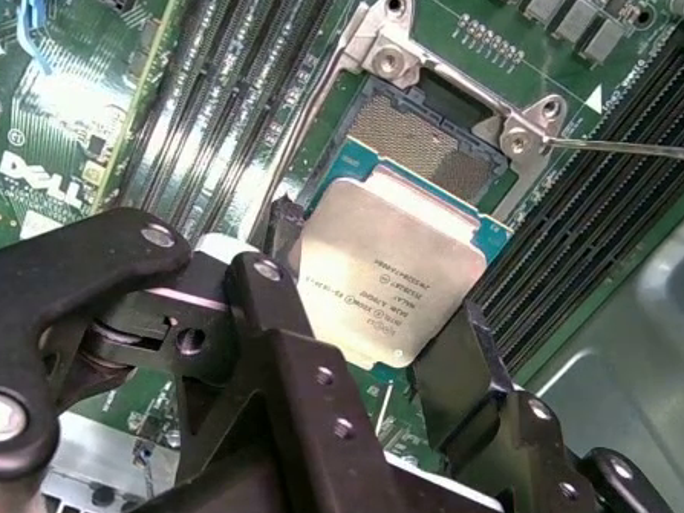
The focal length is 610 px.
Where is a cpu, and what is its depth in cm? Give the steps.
Location: (390, 270)
Opposite edges: (304, 222), (456, 309)
Size in the image = sqrt((456 - 304)^2 + (309 - 222)^2) = 175 px
Real size ≈ 4.3 cm
Depth = focal length * real size / size in the image = 610 * 4.3 / 175 = 15.0 cm
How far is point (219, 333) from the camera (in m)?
0.106
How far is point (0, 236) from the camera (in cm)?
20.5
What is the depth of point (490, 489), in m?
0.107
